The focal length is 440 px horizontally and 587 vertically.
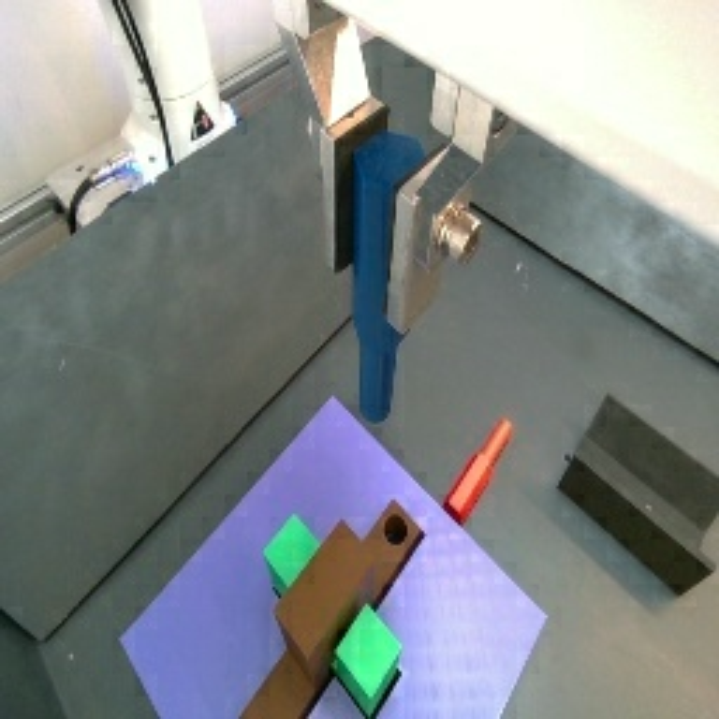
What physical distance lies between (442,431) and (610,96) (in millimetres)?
428

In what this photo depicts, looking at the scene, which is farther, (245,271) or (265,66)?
(265,66)

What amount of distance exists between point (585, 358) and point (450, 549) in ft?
0.924

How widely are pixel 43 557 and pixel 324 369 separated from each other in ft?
0.981

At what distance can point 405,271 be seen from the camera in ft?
0.427

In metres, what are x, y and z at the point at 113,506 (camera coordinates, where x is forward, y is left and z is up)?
(0.403, 0.219, -0.100)

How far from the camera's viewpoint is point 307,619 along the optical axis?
258mm

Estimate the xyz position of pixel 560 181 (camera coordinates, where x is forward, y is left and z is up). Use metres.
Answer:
(0.589, -0.283, 0.184)

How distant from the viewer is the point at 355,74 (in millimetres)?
130

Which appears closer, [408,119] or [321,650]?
[321,650]

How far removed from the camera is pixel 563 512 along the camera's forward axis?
429mm

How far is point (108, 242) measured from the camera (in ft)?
1.315

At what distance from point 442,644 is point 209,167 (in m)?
0.396

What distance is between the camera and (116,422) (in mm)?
405

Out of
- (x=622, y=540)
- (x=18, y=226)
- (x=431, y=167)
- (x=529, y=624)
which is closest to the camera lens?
(x=431, y=167)

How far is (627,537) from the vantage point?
0.402m

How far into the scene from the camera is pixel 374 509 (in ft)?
1.232
